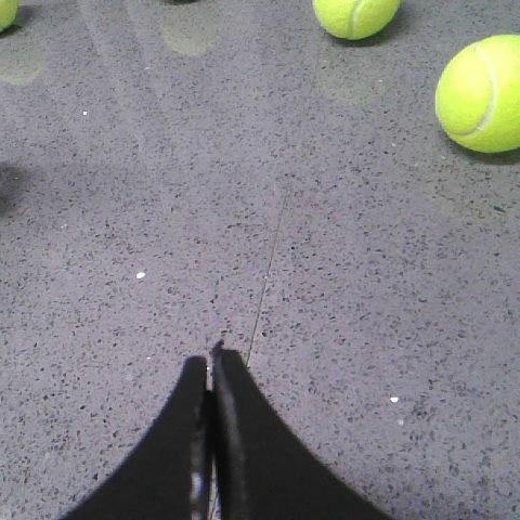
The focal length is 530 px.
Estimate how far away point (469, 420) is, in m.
0.23
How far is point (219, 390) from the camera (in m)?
0.10
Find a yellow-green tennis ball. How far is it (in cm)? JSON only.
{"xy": [494, 92], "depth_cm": 29.3}
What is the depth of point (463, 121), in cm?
30.9
